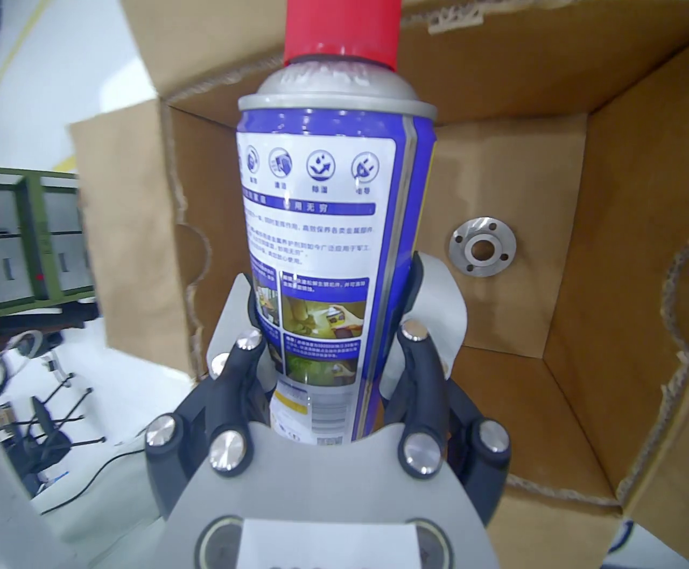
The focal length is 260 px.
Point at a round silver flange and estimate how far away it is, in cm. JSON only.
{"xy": [482, 245], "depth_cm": 23.8}
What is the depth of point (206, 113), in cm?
19.5
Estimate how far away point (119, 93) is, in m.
0.440
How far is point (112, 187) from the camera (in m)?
0.207
